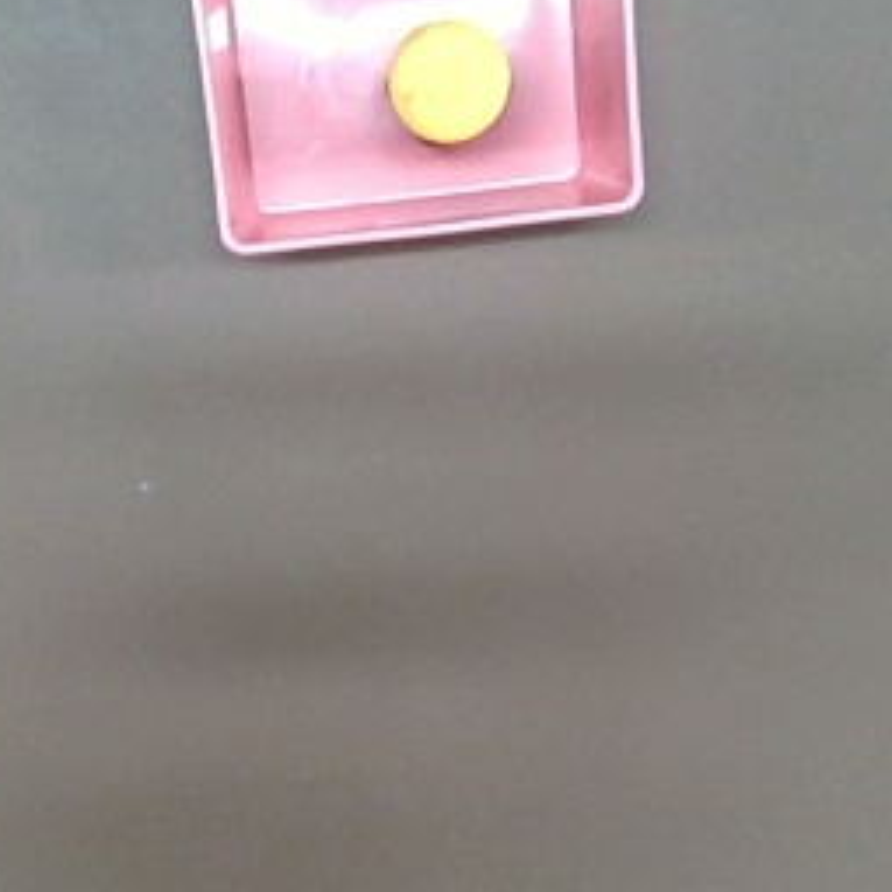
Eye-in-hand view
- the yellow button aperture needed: 0.040 metres.
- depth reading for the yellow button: 0.452 metres.
